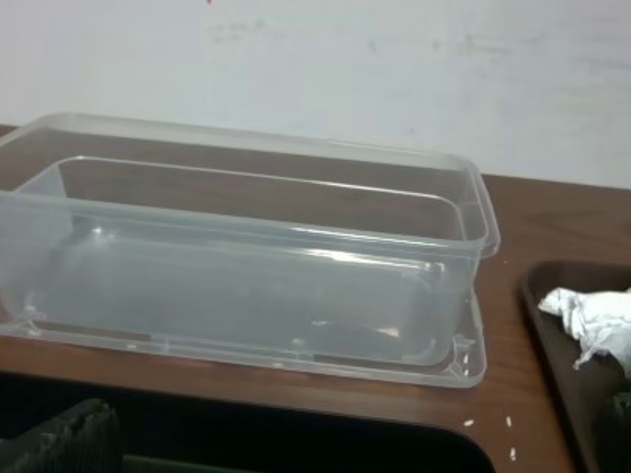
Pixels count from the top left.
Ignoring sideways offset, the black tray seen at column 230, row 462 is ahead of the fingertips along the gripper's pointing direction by 11 centimeters.
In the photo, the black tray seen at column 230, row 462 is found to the left of the gripper.
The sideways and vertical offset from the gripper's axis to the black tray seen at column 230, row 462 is 6 centimeters left and 14 centimeters down.
